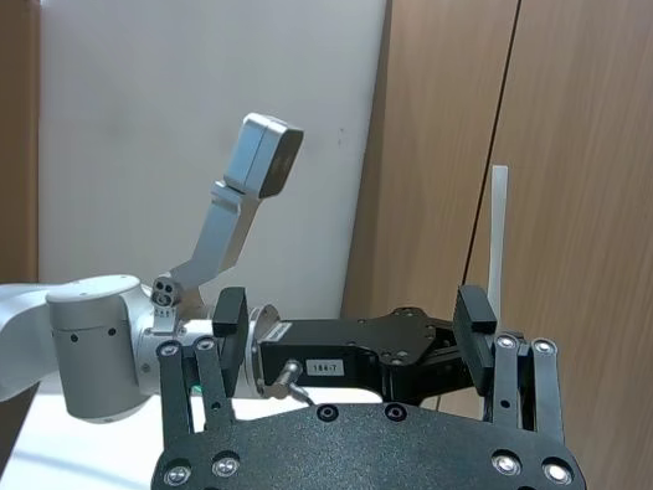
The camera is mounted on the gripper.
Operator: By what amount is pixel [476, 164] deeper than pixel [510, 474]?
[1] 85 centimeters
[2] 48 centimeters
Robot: [2] 48 centimeters
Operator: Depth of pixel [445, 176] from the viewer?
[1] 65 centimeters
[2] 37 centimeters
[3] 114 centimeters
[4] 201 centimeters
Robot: [1] 65 centimeters
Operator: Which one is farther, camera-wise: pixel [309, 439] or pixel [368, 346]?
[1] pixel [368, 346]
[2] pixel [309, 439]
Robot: [1] pixel [368, 346]
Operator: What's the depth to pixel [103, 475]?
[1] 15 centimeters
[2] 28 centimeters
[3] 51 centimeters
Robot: [3] 51 centimeters
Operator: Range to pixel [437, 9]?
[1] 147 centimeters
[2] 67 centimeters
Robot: [2] 67 centimeters
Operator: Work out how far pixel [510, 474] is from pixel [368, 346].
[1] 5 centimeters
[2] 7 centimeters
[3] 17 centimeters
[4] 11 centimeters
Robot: [3] 17 centimeters
